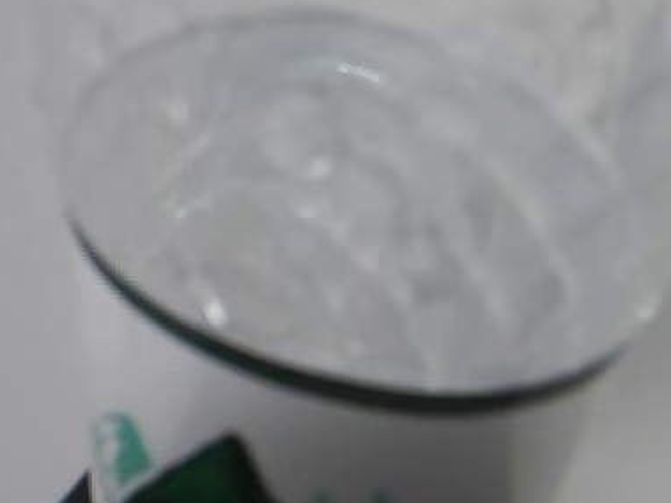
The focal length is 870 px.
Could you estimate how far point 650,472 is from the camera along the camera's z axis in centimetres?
23.6

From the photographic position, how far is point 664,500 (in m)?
0.23

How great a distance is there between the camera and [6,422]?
30.9cm

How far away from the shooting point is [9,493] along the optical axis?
0.31 meters
